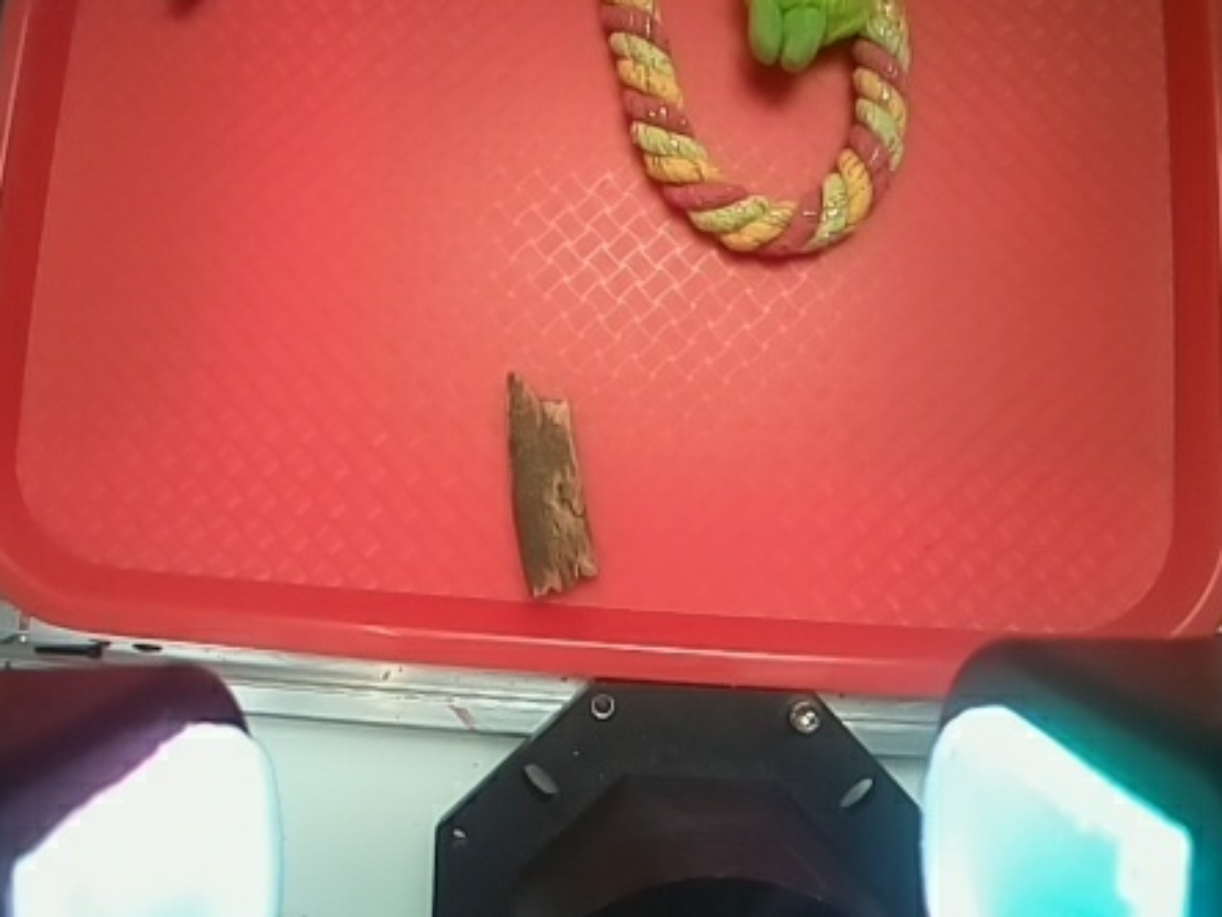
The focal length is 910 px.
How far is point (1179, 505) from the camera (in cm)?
27.5
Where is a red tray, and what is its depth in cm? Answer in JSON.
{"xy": [4, 224], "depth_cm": 29.1}
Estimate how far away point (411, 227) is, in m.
0.30
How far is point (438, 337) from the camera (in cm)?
29.2
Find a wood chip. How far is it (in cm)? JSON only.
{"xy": [551, 491], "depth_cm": 27.1}
